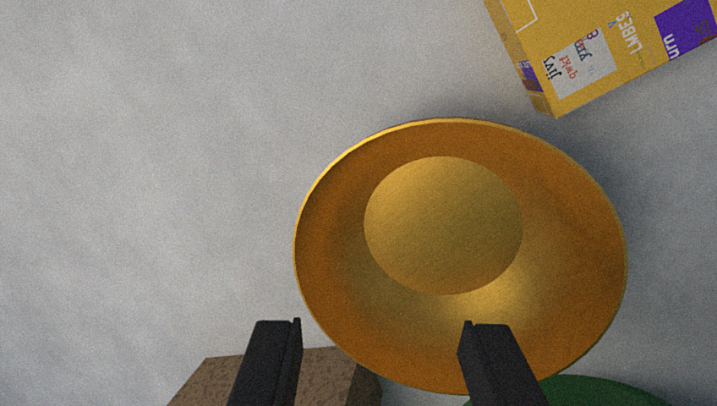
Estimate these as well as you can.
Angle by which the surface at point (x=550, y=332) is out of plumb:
12 degrees
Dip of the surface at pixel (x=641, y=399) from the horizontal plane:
74 degrees
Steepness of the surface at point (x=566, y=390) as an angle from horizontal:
74 degrees
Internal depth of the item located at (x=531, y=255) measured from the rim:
5 cm
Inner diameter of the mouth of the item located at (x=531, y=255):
15 cm
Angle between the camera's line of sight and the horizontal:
64 degrees
